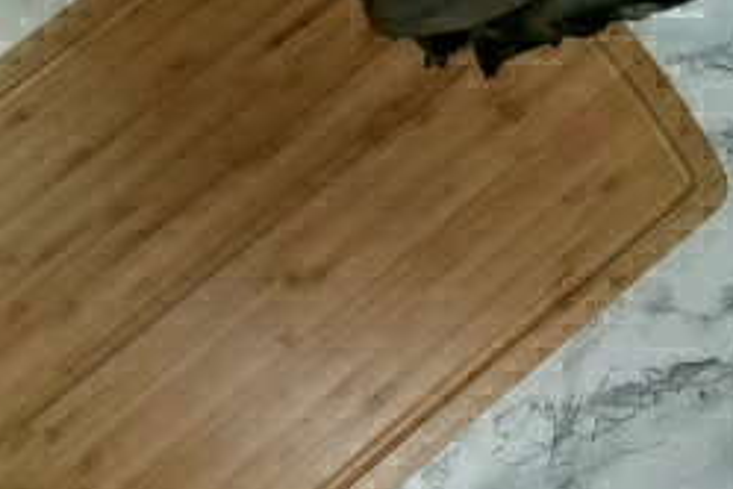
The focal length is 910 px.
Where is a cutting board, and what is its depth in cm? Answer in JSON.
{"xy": [257, 260], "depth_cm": 45.4}
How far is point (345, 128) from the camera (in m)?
0.465
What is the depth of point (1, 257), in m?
0.457
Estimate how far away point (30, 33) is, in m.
0.493
